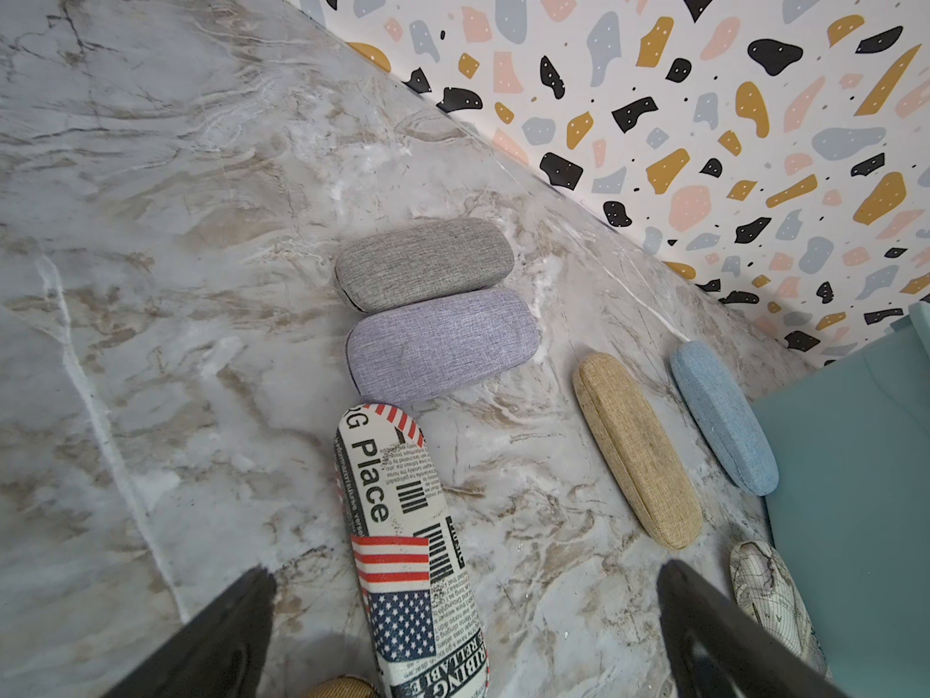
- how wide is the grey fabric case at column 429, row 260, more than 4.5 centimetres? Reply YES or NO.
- YES
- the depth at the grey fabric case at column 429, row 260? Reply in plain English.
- From the viewpoint of this photo, the grey fabric case at column 429, row 260 is 28.9 centimetres away.
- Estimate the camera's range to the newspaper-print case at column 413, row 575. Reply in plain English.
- The distance between the lens and the newspaper-print case at column 413, row 575 is 20.1 centimetres.
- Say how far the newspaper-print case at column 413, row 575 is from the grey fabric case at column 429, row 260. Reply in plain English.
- From the newspaper-print case at column 413, row 575 to the grey fabric case at column 429, row 260 it is 19.4 centimetres.
